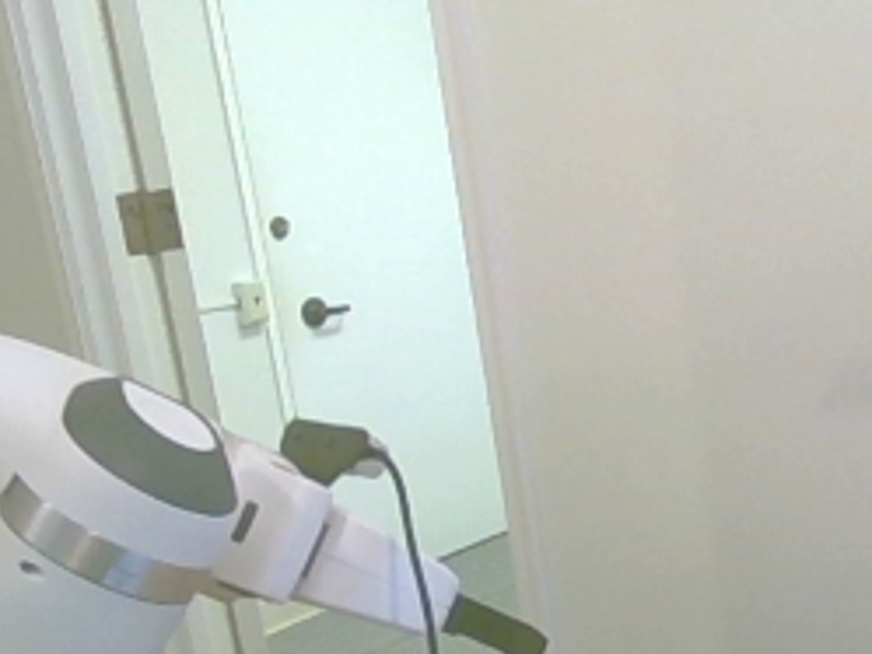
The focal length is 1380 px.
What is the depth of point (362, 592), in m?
0.686
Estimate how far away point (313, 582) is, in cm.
68.4
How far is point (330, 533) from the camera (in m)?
0.689
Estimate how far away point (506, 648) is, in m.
0.790
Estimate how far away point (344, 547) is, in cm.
68.5
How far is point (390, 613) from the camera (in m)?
0.694
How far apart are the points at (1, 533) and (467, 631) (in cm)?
26.1
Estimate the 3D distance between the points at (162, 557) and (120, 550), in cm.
1.8
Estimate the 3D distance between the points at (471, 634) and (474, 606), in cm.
1.6
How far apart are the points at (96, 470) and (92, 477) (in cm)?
0.3
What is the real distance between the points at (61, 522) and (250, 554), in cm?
11.8
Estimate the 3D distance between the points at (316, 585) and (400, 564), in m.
0.043
